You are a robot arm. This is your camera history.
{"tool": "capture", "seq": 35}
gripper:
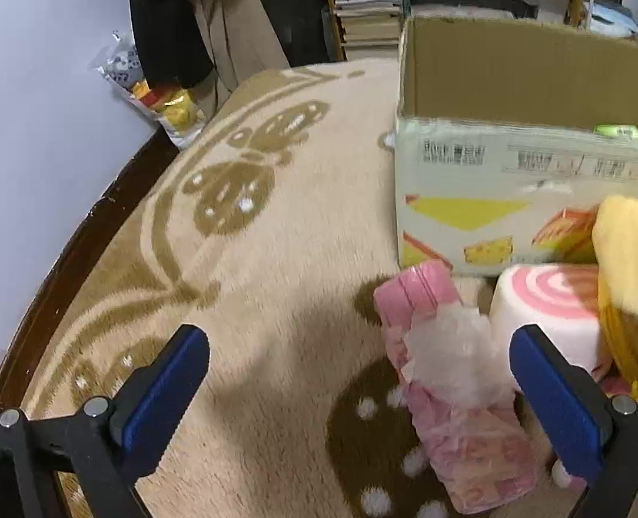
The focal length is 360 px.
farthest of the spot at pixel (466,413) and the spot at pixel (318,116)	spot at pixel (318,116)
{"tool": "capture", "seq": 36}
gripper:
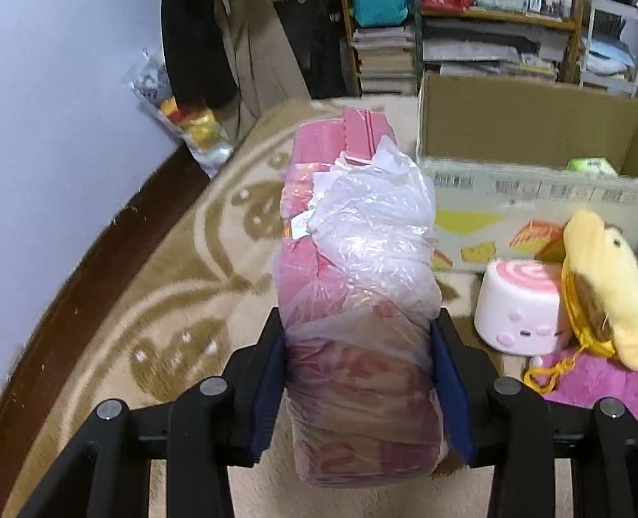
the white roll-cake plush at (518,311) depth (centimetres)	20.8
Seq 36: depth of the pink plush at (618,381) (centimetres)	16.8
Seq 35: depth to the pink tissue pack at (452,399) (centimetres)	15.4
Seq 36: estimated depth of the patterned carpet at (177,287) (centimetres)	35.0
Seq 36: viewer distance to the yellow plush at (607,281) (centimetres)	16.3
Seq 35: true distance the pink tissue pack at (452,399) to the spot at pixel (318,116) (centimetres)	30.0
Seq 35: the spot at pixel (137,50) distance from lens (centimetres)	75.9
